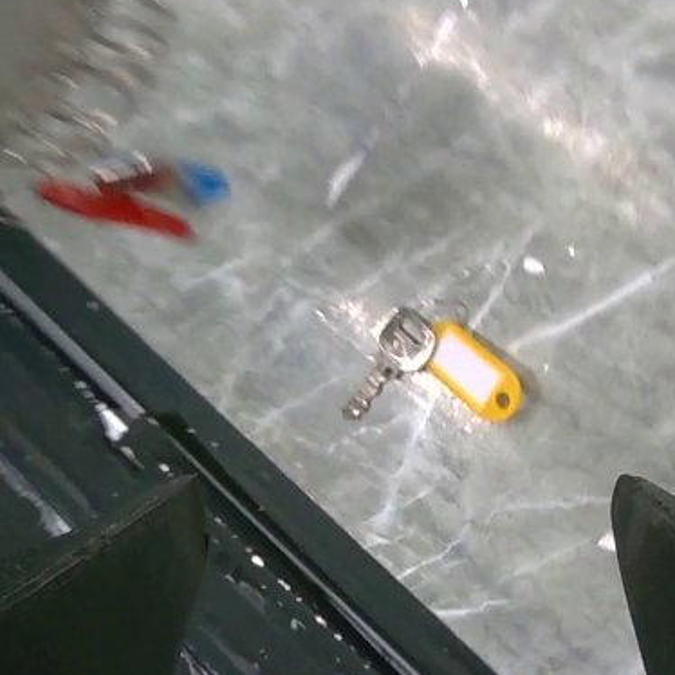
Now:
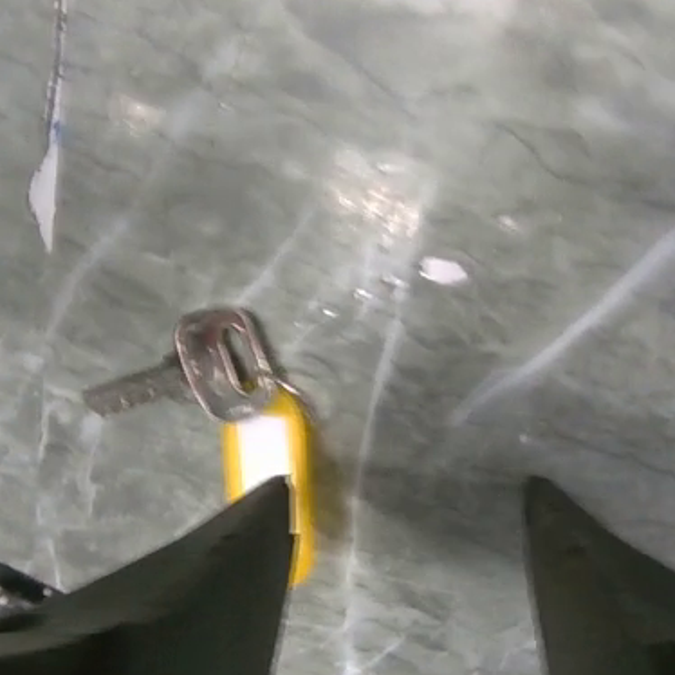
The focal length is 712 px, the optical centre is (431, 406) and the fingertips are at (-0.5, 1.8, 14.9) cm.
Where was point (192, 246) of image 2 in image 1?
[408, 221]
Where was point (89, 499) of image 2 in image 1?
[274, 353]
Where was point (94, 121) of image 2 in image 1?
[386, 150]
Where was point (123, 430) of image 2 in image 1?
[319, 313]
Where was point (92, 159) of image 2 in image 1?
[376, 167]
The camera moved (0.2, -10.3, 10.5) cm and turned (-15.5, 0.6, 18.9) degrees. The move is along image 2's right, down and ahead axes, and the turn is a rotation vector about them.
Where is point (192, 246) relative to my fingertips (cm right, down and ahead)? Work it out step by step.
In image 1: (408, 221)
Lens distortion: small
Without the rotation = (408, 221) rotated by (15.5, -0.6, -18.9) degrees = (298, 19)
Parallax in y = 19 - 246 = -227 px
Pixels from centre = 19 - 406 = -387 px
Depth = (focal length * move down - pixels from centre * move ahead) / parallax = (712 * (-10.3) - (-387) * 10.5) / (-227) = (-7333.6 - (-4063.5)) / (-227) = -3270.1 / (-227) = 14.4 cm
Right of the camera = (x - centre x) * depth / focal length = (192 - 431) * 14.4 / 712 = -4.8 cm
Down from the camera = (y - centre y) * depth / focal length = (246 - 406) * 14.4 / 712 = -3.2 cm
Offset = (right, down, depth) - fingertips = (-4.8, -3.2, 14.4) - (-0.5, 1.8, 14.9) = (-4.3, -5.0, -0.5) cm
Between the fingers? no
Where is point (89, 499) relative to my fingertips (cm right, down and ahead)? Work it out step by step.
In image 1: (274, 353)
Lens distortion: small
Without the rotation = (274, 353) rotated by (15.5, -0.6, -18.9) degrees = (217, 213)
Parallax in y = 213 - 499 = -286 px
Pixels from centre = 213 - 406 = -193 px
Depth = (focal length * move down - pixels from centre * move ahead) / parallax = (712 * (-10.3) - (-193) * 10.5) / (-286) = (-7333.6 - (-2026.5)) / (-286) = -5307.1 / (-286) = 18.6 cm
Right of the camera = (x - centre x) * depth / focal length = (89 - 431) * 18.6 / 712 = -8.9 cm
Down from the camera = (y - centre y) * depth / focal length = (499 - 406) * 18.6 / 712 = 2.4 cm
Offset = (right, down, depth) - fingertips = (-8.9, 2.4, 18.6) - (-0.5, 1.8, 14.9) = (-8.4, 0.6, 3.7) cm
Between the fingers? no
